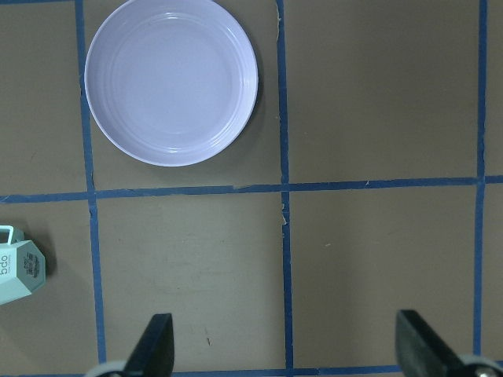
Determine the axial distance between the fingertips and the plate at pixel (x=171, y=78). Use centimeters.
30.4 cm or so.
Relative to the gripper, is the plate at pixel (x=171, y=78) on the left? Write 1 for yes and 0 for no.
1
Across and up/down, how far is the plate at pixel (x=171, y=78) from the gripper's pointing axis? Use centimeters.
Go 11.5 cm left and 16.0 cm up.
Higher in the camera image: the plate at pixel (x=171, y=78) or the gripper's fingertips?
The plate at pixel (x=171, y=78) is higher in the camera image.
